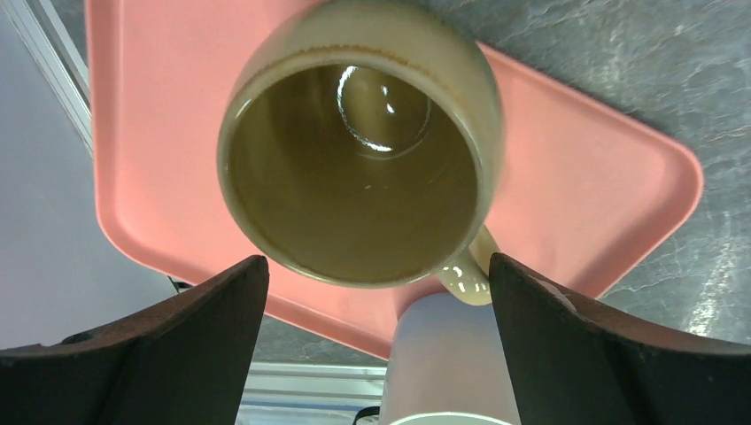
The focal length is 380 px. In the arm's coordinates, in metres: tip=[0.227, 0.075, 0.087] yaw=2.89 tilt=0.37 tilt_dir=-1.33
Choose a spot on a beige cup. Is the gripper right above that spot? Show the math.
Beige cup: pixel (360, 152)
Going straight down, the gripper lands at: (376, 261)
Gap right in the picture ≈ -0.020 m
Gap up in the picture ≈ 0.018 m
Picture right, in the arm's axes = (cos(yaw), sin(yaw)) = (cos(2.89), sin(2.89)) = (-0.969, 0.249)
Picture up, in the arm's axes = (-sin(yaw), cos(yaw)) = (-0.249, -0.969)
Move = gap right * picture right + gap up * picture up = -0.020 * (-0.969, 0.249) + 0.018 * (-0.249, -0.969) = (0.015, -0.022) m
Goal = tip + move = (0.227, 0.075) + (0.015, -0.022) = (0.242, 0.053) m
Distance to move = sqrt(0.015^2 + (-0.022)^2) = 0.027 m
Lined up (within 0.02 m)? 0.027 >= 0.02, so no
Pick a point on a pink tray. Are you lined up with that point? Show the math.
Pink tray: pixel (600, 189)
Going straight down, the gripper lands at: (376, 261)
Gap right in the picture ≈ 0.106 m
Gap up in the picture ≈ -0.002 m
Picture right, in the arm's axes = (cos(yaw), sin(yaw)) = (cos(2.89), sin(2.89)) = (-0.969, 0.249)
Picture up, in the arm's axes = (-sin(yaw), cos(yaw)) = (-0.249, -0.969)
Move = gap right * picture right + gap up * picture up = 0.106 * (-0.969, 0.249) + (-0.002) * (-0.249, -0.969) = (-0.102, 0.028) m
Goal = tip + move = (0.227, 0.075) + (-0.102, 0.028) = (0.125, 0.103) m
Distance to move = sqrt((-0.102)^2 + 0.028^2) = 0.106 m
Lined up (within 0.02 m)? 0.106 >= 0.02, so no
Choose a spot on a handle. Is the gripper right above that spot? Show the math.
Handle: pixel (462, 276)
Going straight down, the gripper lands at: (376, 261)
Gap right in the picture ≈ 0.034 m
Gap up in the picture ≈ -0.010 m
Picture right, in the arm's axes = (cos(yaw), sin(yaw)) = (cos(2.89), sin(2.89)) = (-0.969, 0.249)
Picture up, in the arm's axes = (-sin(yaw), cos(yaw)) = (-0.249, -0.969)
Move = gap right * picture right + gap up * picture up = 0.034 * (-0.969, 0.249) + (-0.010) * (-0.249, -0.969) = (-0.030, 0.018) m
Goal = tip + move = (0.227, 0.075) + (-0.030, 0.018) = (0.197, 0.093) m
Distance to move = sqrt((-0.030)^2 + 0.018^2) = 0.035 m
Lined up (within 0.02 m)? 0.035 >= 0.02, so no
